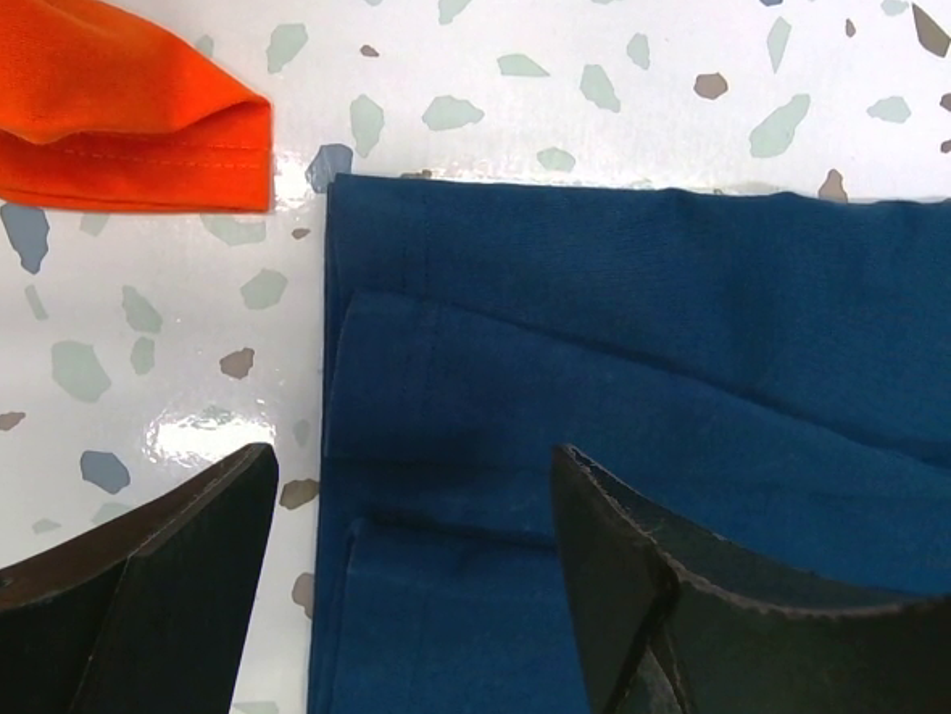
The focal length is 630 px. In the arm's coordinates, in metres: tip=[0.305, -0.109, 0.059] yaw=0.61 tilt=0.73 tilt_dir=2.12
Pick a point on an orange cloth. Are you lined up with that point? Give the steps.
Orange cloth: pixel (65, 102)
Going straight down, the gripper lands at: (409, 418)
Gap right in the image ≈ -0.073 m
Gap up in the image ≈ 0.078 m
Image right, in the arm's axes = (cos(yaw), sin(yaw)) = (cos(0.61), sin(0.61)) = (0.820, 0.573)
Image up, in the arm's axes = (-sin(yaw), cos(yaw)) = (-0.573, 0.820)
Move = gap right × image right + gap up × image up = -0.073 × (0.820, 0.573) + 0.078 × (-0.573, 0.820) = (-0.105, 0.022) m
Target = tip + move = (0.305, -0.109) + (-0.105, 0.022) = (0.200, -0.087) m
Distance to move = √((-0.105)² + 0.022²) = 0.107 m
Lined up (within 0.02 m)? 0.107 ≥ 0.02, so no
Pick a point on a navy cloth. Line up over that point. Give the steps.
Navy cloth: pixel (742, 352)
Going straight down, the gripper lands at: (409, 418)
Gap right in the image ≈ 0.103 m
Gap up in the image ≈ 0.020 m
Image right, in the arm's axes = (cos(yaw), sin(yaw)) = (cos(0.61), sin(0.61)) = (0.820, 0.573)
Image up, in the arm's axes = (-sin(yaw), cos(yaw)) = (-0.573, 0.820)
Move = gap right × image right + gap up × image up = 0.103 × (0.820, 0.573) + 0.020 × (-0.573, 0.820) = (0.073, 0.075) m
Target = tip + move = (0.305, -0.109) + (0.073, 0.075) = (0.378, -0.034) m
Distance to move = √(0.073² + 0.075²) = 0.105 m
Lined up already (within 0.02 m)? 0.105 ≥ 0.02, so no
